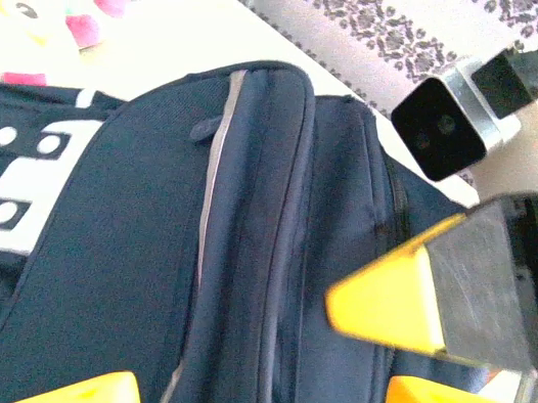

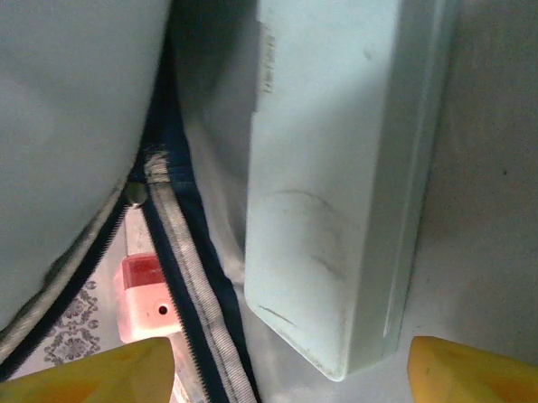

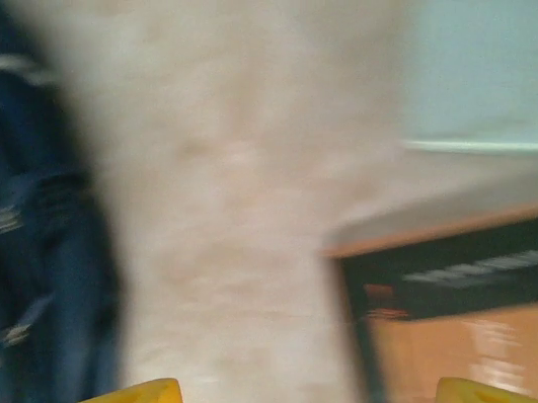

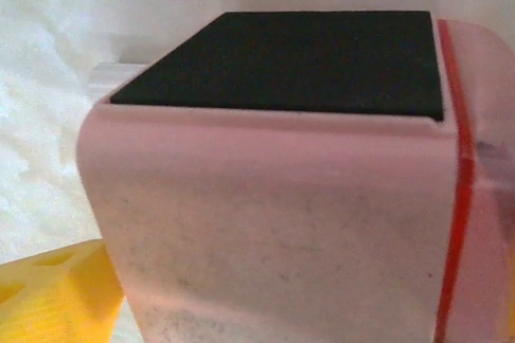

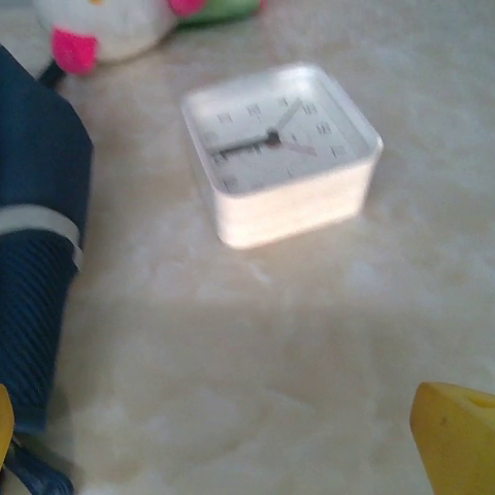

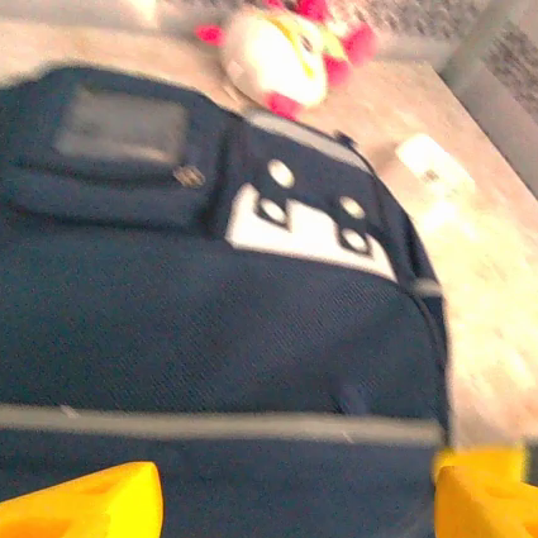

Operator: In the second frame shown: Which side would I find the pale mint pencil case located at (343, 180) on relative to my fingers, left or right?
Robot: Right.
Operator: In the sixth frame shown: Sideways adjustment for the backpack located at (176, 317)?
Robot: Left 2.4 inches.
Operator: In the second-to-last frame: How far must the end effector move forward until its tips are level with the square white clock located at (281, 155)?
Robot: 5.5 inches.
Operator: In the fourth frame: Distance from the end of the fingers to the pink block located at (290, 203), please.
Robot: 1.9 inches.
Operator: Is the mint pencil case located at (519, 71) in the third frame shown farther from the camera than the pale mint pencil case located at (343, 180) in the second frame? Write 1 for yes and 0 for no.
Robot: 1
